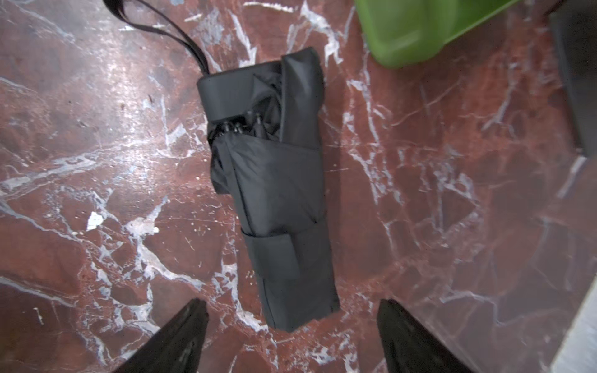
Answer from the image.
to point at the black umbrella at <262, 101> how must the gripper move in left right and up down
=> Left 0.017 m, up 0.076 m.
